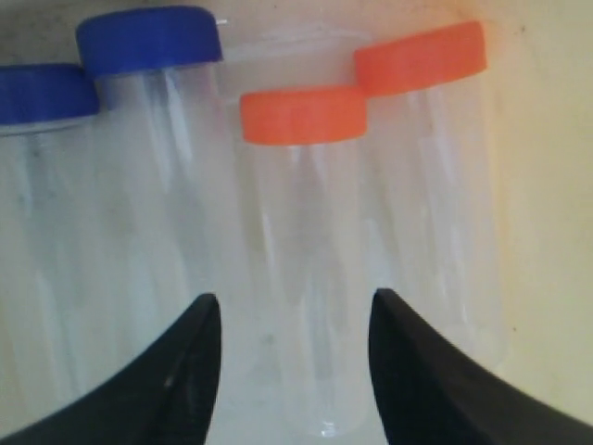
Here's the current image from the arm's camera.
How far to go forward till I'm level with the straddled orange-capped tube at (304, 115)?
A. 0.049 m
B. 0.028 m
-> B.
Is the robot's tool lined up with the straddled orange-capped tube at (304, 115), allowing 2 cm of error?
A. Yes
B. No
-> B.
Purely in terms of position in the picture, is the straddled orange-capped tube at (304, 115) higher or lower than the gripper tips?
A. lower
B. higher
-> B.
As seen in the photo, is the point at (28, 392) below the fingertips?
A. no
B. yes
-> B.
